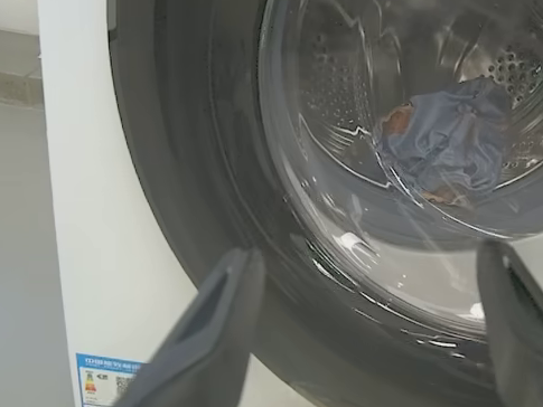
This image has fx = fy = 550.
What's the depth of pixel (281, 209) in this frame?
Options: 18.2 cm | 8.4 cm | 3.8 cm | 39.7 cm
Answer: 39.7 cm
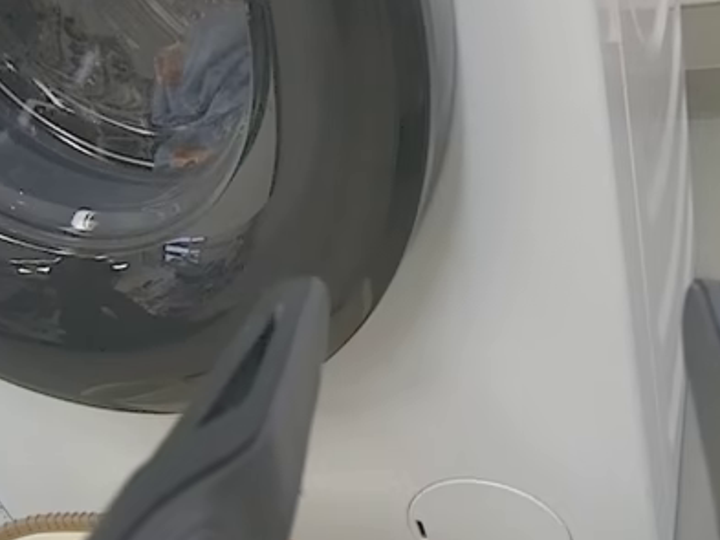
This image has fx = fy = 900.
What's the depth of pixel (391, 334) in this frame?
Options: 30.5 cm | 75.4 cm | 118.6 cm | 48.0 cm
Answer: 48.0 cm
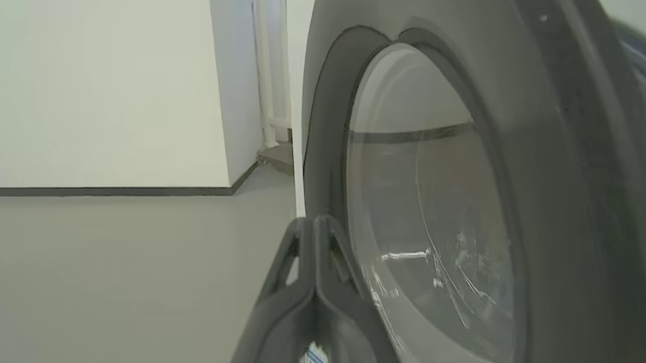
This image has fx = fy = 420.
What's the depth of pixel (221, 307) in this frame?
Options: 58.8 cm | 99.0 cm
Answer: 99.0 cm
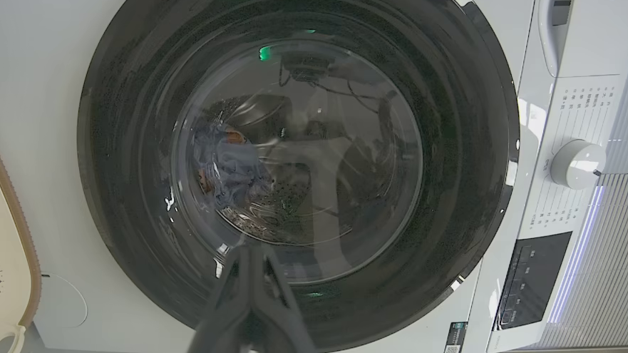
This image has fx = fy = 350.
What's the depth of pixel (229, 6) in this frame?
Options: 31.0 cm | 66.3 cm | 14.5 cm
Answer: 31.0 cm
